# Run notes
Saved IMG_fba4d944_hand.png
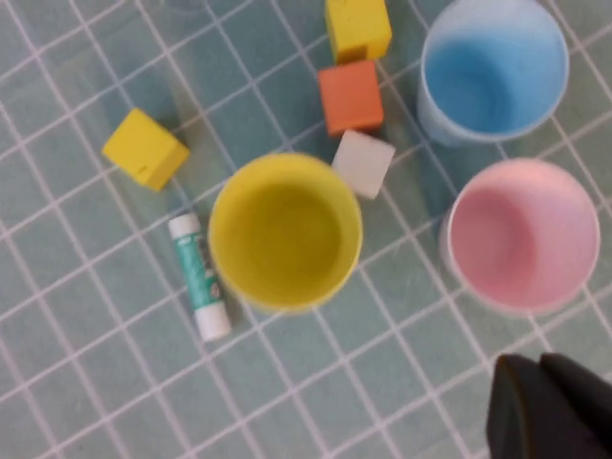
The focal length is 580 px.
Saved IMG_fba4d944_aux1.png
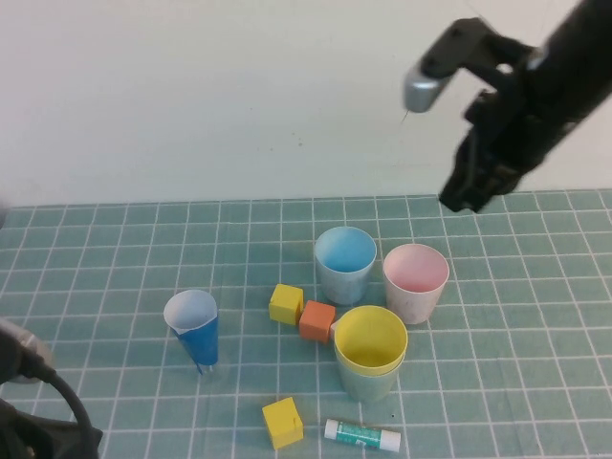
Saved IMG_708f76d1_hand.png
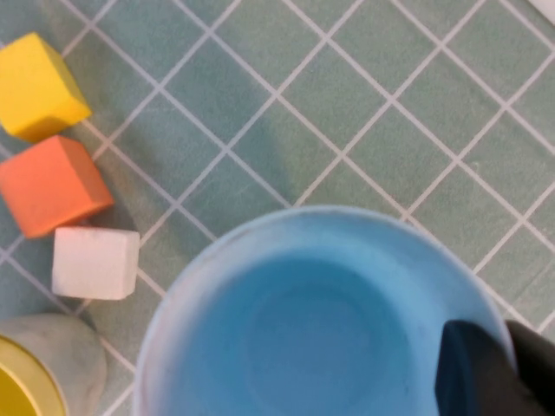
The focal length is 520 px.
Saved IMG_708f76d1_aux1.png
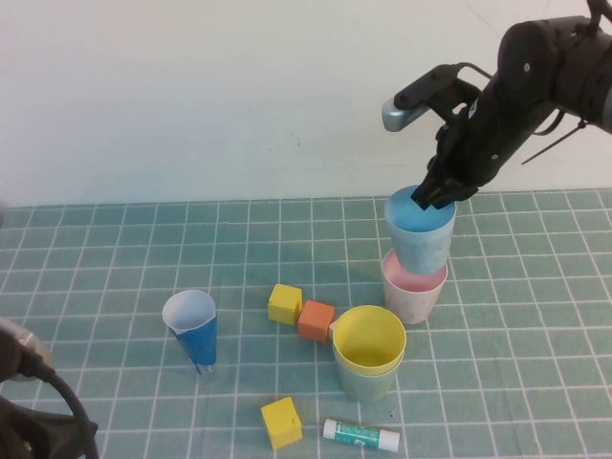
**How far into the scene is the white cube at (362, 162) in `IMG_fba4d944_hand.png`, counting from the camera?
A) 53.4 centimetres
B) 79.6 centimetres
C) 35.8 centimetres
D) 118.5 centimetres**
C

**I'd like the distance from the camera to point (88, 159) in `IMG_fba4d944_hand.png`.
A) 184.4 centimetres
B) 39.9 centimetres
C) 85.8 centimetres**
B

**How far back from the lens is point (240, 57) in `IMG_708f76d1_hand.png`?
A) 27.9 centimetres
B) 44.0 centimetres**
A

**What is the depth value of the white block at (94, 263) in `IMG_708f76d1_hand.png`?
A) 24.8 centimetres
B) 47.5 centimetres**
A

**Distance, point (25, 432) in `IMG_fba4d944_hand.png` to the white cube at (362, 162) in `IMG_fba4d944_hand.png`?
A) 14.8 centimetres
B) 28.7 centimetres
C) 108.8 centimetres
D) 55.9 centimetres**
B

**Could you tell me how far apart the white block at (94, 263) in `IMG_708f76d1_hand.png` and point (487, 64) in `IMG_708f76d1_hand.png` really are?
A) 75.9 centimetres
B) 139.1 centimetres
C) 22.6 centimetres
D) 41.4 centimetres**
C

